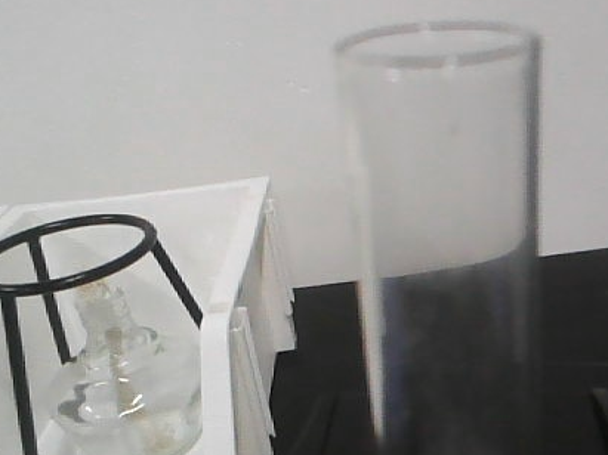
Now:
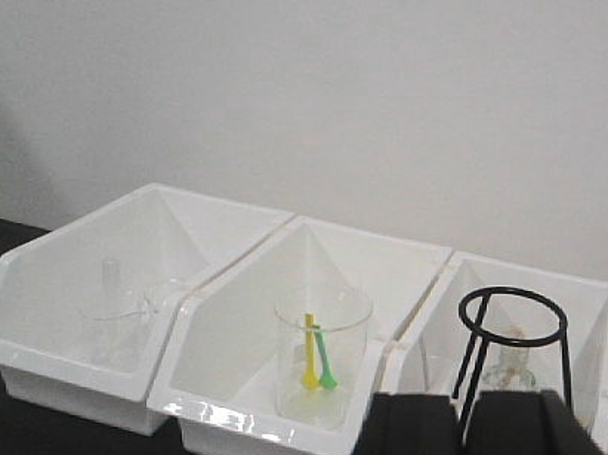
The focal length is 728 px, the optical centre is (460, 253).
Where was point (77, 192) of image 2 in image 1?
out of view
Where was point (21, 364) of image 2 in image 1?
out of view
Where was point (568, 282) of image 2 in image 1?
[186, 195]
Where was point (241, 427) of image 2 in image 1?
out of view
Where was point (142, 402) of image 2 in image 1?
out of view
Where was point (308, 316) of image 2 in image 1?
out of view
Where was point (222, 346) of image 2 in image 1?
out of view
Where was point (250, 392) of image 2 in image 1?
out of view
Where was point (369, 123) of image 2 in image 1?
out of view
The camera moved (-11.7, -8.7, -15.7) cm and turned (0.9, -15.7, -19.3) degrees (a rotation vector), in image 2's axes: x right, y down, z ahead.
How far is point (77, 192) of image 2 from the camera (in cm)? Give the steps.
In image 1: out of view, so can't triangulate
Depth ~ 83.2 cm
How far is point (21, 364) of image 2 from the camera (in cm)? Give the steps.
In image 1: out of view, so can't triangulate
Depth ~ 53.3 cm
